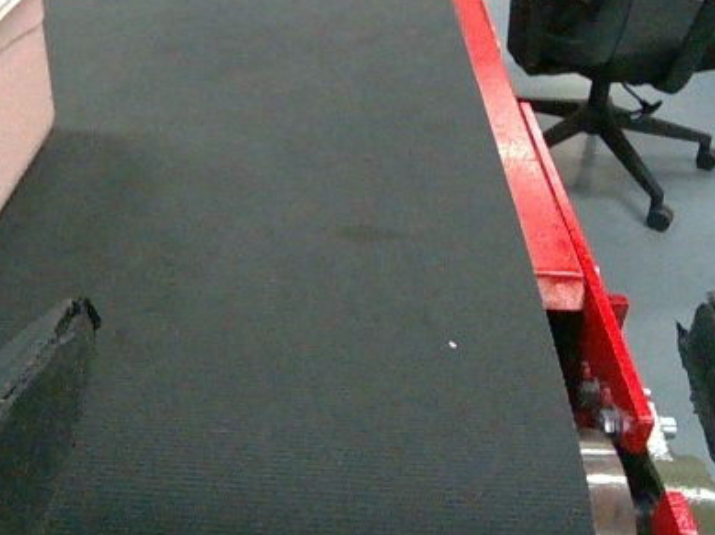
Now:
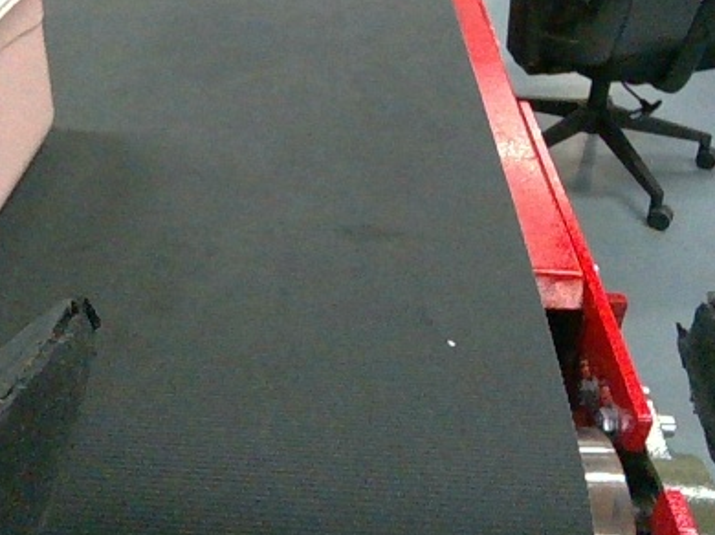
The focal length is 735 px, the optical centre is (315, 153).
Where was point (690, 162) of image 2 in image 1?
[690, 162]
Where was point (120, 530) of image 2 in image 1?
[121, 532]
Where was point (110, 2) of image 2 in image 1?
[111, 3]
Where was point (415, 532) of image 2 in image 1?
[416, 534]
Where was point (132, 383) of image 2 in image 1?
[133, 385]
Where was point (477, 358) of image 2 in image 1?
[479, 359]
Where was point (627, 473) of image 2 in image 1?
[629, 475]
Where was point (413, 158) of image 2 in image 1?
[414, 159]
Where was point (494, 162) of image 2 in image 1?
[494, 163]
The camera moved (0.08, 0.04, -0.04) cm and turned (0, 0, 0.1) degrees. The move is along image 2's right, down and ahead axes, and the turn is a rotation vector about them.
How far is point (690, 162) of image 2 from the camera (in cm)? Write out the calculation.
In image 1: (690, 162)
Lens distortion: small
With the camera's turn undone = (690, 162) rotated by (0, 0, -0.1) degrees = (690, 161)
Shift in y = 161 − 162 = -1 px, too small to triangulate
Depth ≈ 201.1 cm
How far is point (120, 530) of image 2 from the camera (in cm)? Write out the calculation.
In image 1: (121, 532)
Lens distortion: small
With the camera's turn undone = (121, 532) rotated by (0, 0, -0.1) degrees = (122, 532)
Shift in x = 122 − 120 = 2 px, too small to triangulate
Depth ≈ 31.4 cm
